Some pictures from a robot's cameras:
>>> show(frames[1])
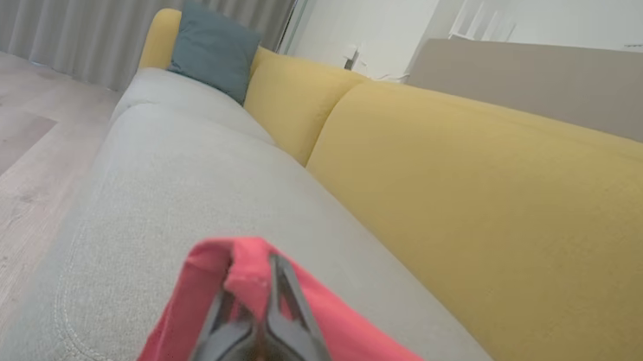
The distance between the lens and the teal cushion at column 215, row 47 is 2.371 m.
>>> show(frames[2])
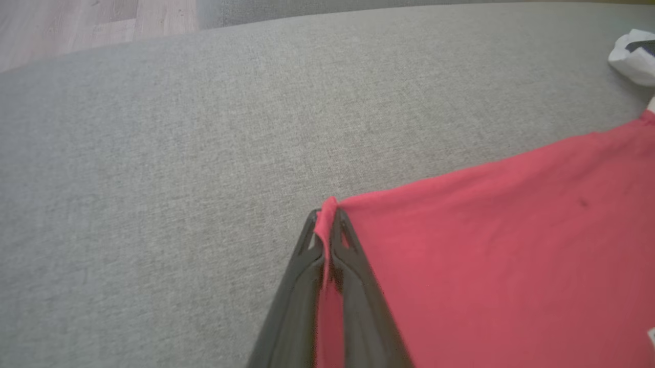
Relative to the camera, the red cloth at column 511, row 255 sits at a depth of 0.120 m.
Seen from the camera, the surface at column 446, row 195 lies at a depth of 0.132 m.
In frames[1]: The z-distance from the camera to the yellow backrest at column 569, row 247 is 0.599 m.
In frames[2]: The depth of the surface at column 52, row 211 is 0.124 m.
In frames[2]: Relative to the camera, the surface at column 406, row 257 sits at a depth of 0.118 m.
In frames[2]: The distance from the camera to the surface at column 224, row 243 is 0.118 m.
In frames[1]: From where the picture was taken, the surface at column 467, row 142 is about 0.841 m away.
